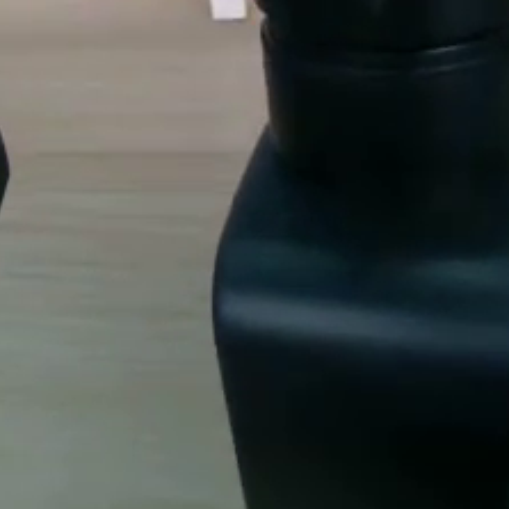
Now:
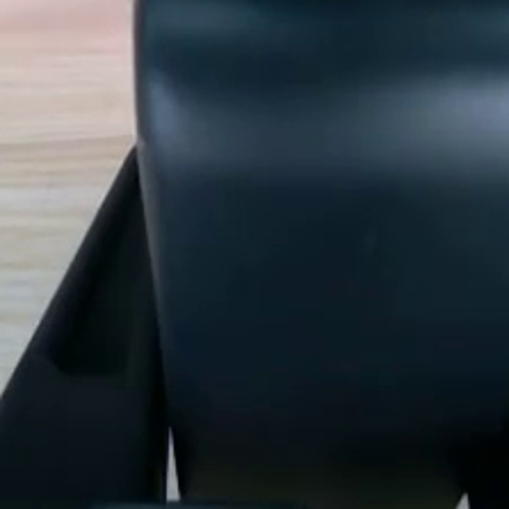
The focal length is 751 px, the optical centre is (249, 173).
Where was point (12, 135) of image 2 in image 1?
[104, 143]
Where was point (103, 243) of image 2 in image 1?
on the gripper
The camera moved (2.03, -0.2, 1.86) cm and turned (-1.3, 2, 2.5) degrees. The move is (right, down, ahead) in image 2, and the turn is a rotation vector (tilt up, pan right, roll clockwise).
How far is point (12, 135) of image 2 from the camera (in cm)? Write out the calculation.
In image 1: (104, 143)
Lens distortion: small
Corrected for the turn = (104, 143) rotated by (1.3, -2, -2.5) degrees = (75, 133)
Parallax in x = 75 − 12 = 63 px
Pixels from centre = 75 − 249 = -174 px
Depth = (focal length × move right − pixels from centre × move ahead) ÷ parallax = (751 × 2.03 − (-174) × 1.86) ÷ 63 = (1524.53 − (-323.64)) ÷ 63 = 1848.17 ÷ 63 = 29.3 cm
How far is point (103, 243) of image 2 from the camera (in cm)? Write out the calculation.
In image 1: it moves with the camera, so can't triangulate
Depth ≈ 9.6 cm
